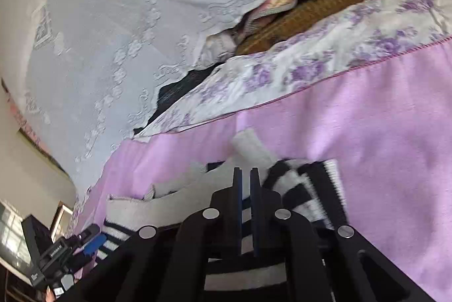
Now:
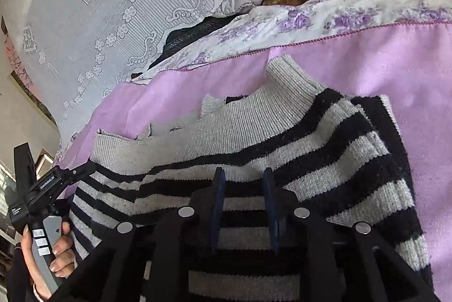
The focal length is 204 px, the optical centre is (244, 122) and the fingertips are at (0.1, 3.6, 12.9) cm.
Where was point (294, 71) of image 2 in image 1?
[253, 146]
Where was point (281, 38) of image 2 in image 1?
[247, 99]
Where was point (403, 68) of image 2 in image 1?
[354, 119]
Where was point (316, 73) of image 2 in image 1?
[275, 136]
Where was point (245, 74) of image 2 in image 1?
[220, 139]
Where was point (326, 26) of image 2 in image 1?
[284, 82]
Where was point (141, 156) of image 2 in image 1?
[149, 216]
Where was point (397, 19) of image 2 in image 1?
[349, 61]
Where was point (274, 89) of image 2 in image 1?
[238, 160]
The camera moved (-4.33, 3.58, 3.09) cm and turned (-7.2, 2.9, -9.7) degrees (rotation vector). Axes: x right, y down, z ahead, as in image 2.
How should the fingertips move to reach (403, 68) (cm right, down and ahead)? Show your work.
In image 1: (354, 119)
Lens distortion: too large to triangulate
Depth by eye ≈ 11.6 cm
Right of the camera ≈ 12.1 cm
Down from the camera ≈ -4.1 cm
Offset = (right, down, depth) − fingertips = (12.1, -4.1, 11.6) − (0.1, 3.6, 12.9) = (12.0, -7.7, -1.3) cm
Is that point where the fingertips would close? no
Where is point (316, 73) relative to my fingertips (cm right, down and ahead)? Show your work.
In image 1: (275, 136)
Lens distortion: too large to triangulate
Depth by eye ≈ 16.6 cm
Right of the camera ≈ 6.3 cm
Down from the camera ≈ -4.2 cm
Offset = (right, down, depth) − fingertips = (6.3, -4.2, 16.6) − (0.1, 3.6, 12.9) = (6.2, -7.8, 3.7) cm
Is that point where the fingertips would close? no
